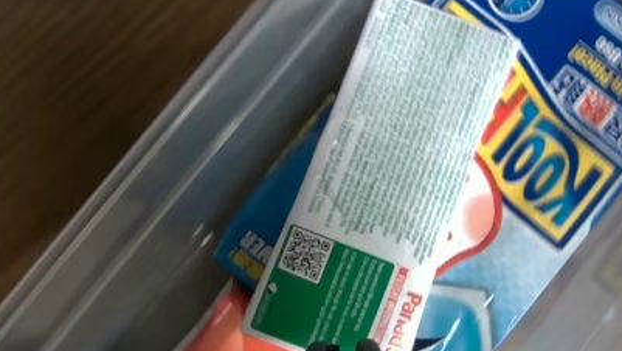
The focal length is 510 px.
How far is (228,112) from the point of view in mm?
218

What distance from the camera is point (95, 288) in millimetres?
213

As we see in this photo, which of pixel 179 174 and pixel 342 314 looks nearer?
pixel 342 314

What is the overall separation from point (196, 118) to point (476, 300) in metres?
0.134

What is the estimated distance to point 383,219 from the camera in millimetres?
151

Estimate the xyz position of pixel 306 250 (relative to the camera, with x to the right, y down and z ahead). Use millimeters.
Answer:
(-1, 23, 152)

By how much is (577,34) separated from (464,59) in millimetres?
54

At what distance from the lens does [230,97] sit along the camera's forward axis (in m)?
0.217

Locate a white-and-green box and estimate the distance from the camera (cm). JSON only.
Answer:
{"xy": [399, 171], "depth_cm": 15.3}

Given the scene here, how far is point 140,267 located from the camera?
21.2cm

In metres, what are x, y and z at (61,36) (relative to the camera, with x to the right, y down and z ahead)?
(-0.108, -0.060, 0.225)

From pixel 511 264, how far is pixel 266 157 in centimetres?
10.5

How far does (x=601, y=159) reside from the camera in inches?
6.88

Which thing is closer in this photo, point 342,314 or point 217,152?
point 342,314

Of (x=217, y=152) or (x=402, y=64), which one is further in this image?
(x=217, y=152)

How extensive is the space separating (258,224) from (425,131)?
2.64 inches

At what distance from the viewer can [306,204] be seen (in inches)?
6.06

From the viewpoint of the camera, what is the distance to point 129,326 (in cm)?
20.9
